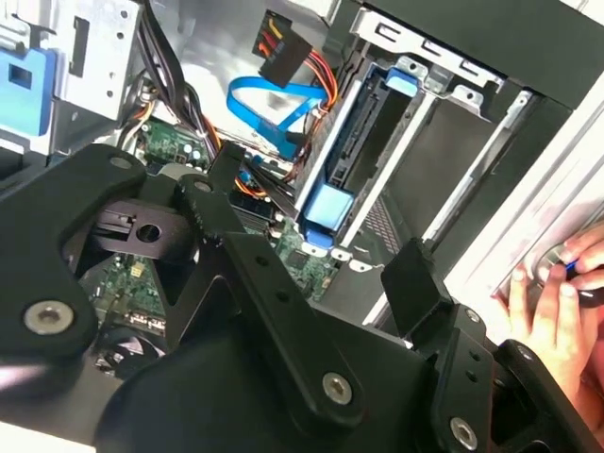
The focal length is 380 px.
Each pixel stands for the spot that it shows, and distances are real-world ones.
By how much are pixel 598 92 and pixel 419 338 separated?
0.374m

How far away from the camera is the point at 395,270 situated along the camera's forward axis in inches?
5.97

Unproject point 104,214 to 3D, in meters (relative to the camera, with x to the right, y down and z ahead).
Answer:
(-0.048, -0.002, 0.091)

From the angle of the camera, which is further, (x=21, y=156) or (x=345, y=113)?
(x=21, y=156)

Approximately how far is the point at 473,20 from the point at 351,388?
0.176 meters

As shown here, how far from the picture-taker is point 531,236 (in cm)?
43.0

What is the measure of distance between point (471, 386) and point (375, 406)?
2.4 centimetres

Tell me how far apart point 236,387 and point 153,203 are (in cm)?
5.9

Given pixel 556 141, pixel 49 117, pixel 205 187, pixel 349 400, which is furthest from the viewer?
pixel 556 141

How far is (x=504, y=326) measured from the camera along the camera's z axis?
470 mm

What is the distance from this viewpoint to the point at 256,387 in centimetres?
6.7

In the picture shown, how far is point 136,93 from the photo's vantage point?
276mm

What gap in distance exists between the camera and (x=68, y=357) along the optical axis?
0.055 meters

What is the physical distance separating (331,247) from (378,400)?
6.84 inches

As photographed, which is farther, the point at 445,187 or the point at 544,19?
the point at 445,187

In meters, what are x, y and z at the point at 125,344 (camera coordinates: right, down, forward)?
(-0.191, 0.132, 0.404)

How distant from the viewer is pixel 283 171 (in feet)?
1.106

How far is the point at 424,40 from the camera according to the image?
0.587 ft

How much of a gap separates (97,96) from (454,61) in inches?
7.33

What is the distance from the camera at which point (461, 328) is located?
109mm

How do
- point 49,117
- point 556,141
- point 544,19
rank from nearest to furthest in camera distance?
point 544,19, point 49,117, point 556,141

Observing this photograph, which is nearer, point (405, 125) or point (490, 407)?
point (490, 407)

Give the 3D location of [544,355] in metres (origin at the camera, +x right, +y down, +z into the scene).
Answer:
(0.292, 0.158, 0.444)
